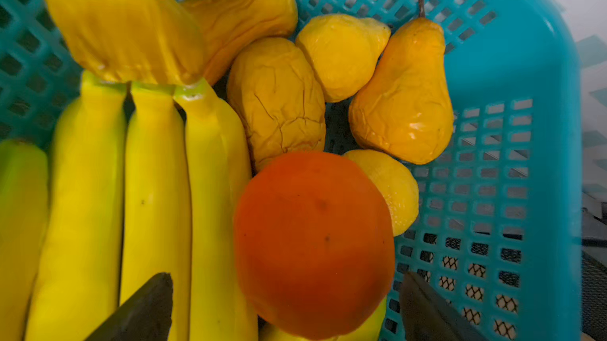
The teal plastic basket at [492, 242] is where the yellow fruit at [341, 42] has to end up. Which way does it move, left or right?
right

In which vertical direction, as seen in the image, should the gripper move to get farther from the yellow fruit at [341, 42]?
down

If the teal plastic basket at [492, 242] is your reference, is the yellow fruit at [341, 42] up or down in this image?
up

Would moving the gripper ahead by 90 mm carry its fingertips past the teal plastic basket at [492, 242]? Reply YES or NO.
YES

